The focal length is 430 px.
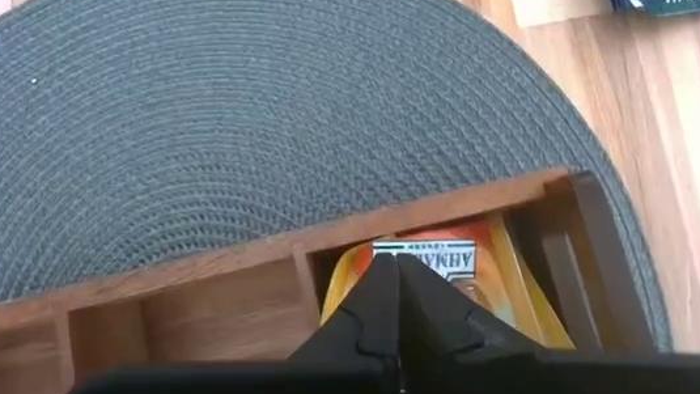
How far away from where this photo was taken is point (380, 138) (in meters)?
0.178

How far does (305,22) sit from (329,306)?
0.416 ft

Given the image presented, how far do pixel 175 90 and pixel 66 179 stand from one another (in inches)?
2.47

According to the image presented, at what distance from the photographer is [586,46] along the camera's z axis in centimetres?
17.9

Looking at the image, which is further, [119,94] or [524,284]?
[119,94]

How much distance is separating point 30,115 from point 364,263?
17.5cm

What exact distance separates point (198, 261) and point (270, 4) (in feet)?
0.404

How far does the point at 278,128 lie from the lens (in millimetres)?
183

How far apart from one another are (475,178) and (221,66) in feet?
0.396

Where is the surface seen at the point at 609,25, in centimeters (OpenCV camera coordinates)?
(11.1, -7.3, 17.9)

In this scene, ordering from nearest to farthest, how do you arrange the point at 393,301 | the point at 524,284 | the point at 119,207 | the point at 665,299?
the point at 393,301 → the point at 524,284 → the point at 665,299 → the point at 119,207

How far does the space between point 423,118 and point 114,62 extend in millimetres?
143

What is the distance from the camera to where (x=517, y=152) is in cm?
17.2

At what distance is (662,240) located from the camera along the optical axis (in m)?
0.165

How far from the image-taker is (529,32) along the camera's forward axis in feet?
0.596

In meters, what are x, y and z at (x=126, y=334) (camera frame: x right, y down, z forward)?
(-0.081, 0.050, 0.153)

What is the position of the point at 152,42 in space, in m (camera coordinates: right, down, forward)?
(-0.090, -0.071, 0.194)

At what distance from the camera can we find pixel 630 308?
10.3 centimetres

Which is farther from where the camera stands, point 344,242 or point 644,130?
point 644,130

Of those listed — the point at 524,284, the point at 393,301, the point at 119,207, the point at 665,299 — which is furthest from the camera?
the point at 119,207

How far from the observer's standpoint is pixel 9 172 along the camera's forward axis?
0.628 feet

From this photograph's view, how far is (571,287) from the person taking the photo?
0.386ft

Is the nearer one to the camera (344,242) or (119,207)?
(344,242)
